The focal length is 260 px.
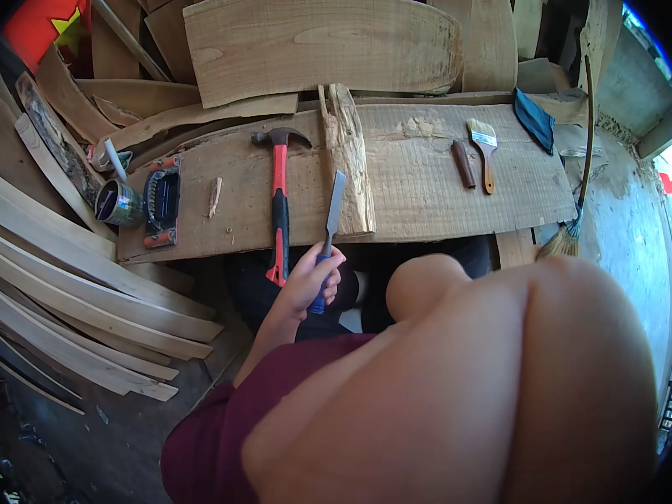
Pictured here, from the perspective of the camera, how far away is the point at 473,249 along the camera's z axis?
0.552 meters

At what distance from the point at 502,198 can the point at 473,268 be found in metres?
0.181

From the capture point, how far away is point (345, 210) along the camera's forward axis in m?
0.453

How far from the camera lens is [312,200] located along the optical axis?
50.4 centimetres

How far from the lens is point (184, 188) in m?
0.518

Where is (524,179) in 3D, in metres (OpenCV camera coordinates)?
(0.463, -0.181, 0.490)

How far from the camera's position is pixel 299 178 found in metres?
0.510

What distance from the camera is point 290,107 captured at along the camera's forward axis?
52.0 centimetres

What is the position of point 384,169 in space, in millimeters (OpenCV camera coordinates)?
(101, -168, 504)

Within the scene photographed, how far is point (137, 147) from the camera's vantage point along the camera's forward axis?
23.18 inches

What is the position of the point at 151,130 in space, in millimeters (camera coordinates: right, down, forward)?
(-498, -343, 518)

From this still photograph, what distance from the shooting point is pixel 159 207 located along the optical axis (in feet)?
1.595

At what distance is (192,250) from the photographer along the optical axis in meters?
0.505

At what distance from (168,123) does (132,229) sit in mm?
299
